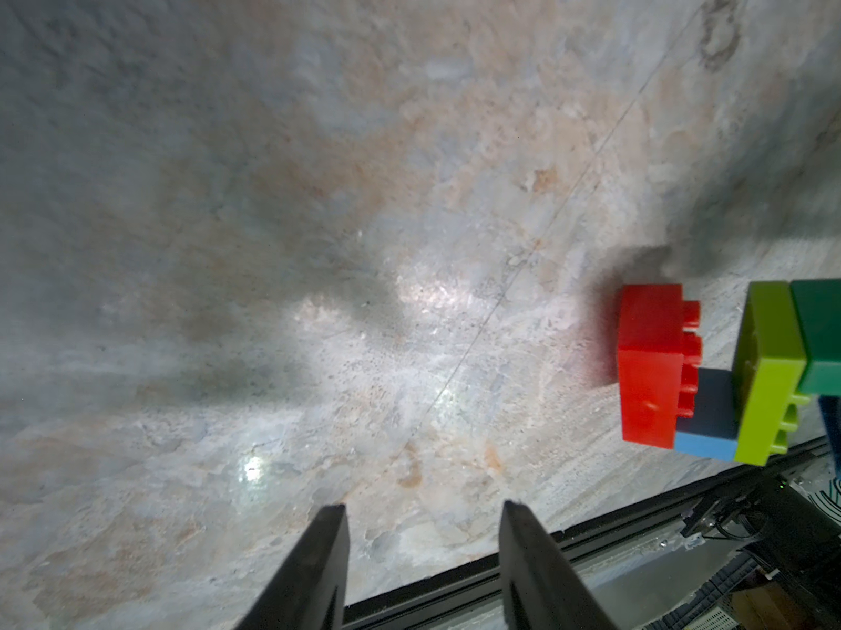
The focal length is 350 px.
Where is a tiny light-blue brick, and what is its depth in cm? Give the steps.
Location: (706, 434)
Opposite edges: (703, 456), (716, 370)
Apparent size = √((716 - 703)² + (456 - 370)²) = 87 px
Actual size ≈ 3.6 cm
Distance from the camera = focal length · actual size / apparent size = 350 · 3.6 / 87 = 14.5 cm
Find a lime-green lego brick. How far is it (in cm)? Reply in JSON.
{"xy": [769, 361], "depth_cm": 11.5}
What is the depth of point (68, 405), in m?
0.086
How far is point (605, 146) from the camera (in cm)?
10.4
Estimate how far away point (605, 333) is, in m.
0.152
